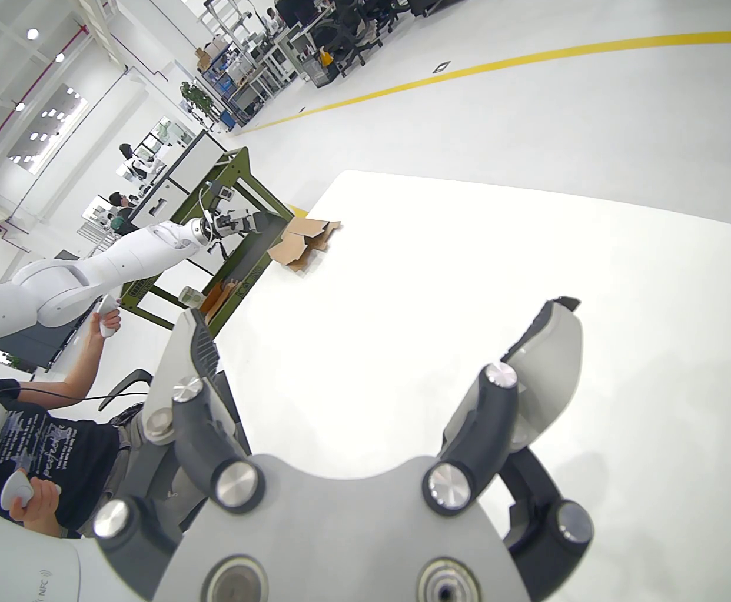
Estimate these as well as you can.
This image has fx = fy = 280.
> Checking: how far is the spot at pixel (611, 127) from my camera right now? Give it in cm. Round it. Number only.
103
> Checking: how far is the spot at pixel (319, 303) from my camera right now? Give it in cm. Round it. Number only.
56
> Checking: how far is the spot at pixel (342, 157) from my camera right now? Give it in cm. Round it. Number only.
208
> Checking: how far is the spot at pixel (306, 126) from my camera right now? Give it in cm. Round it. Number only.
287
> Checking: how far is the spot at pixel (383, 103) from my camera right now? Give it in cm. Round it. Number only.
215
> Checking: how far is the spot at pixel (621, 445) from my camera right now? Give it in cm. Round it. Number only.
23
